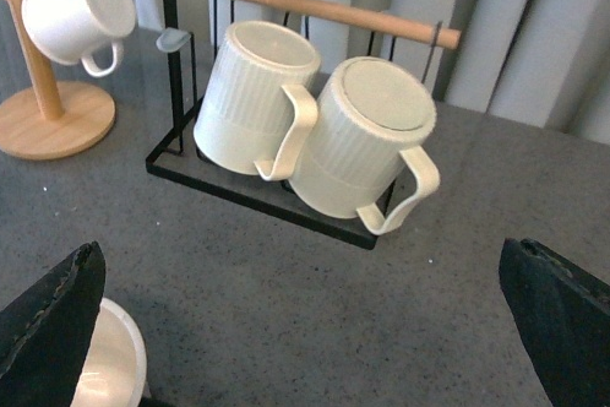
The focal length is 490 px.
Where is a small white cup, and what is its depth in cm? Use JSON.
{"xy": [377, 113], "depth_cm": 31.5}
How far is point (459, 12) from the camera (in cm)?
53.9
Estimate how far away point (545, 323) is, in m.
0.086
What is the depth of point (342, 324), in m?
0.359
